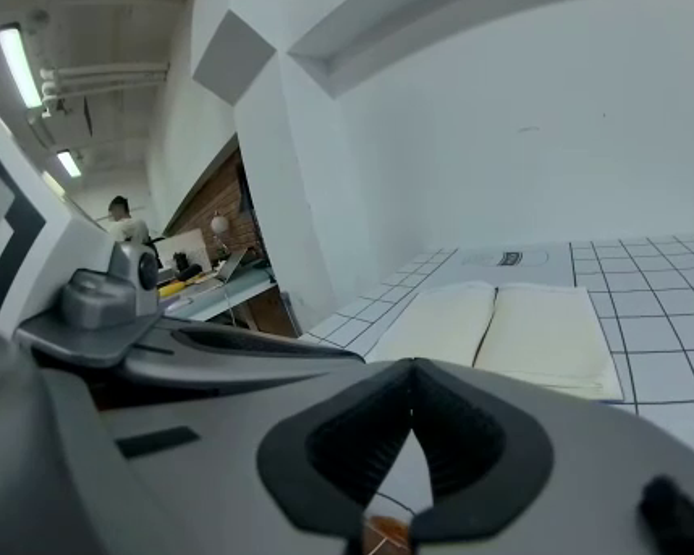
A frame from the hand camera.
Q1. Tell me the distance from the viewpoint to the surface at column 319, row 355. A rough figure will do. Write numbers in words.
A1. Twelve centimetres

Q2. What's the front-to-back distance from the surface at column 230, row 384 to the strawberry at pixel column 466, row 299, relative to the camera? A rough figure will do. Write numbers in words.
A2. No strawberry in this image

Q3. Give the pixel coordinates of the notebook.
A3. column 503, row 334

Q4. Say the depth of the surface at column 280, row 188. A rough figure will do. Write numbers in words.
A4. Seventy-nine centimetres

